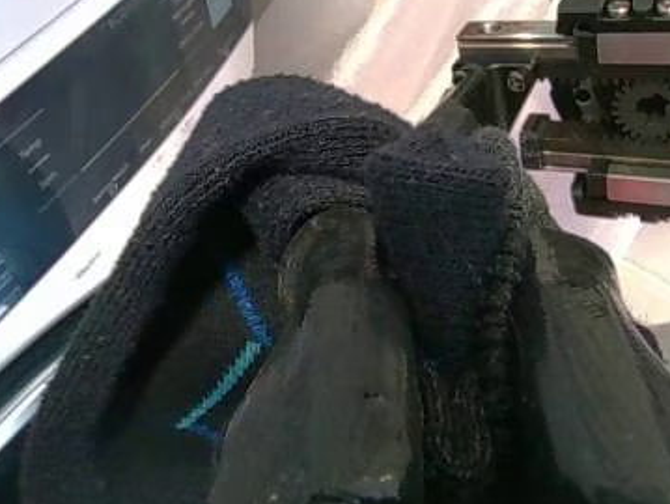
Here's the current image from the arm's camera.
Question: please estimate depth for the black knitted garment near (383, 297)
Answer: ~7.1 cm

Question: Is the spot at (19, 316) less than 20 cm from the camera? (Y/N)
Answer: N

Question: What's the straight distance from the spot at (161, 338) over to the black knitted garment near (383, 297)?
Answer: ~5.1 cm

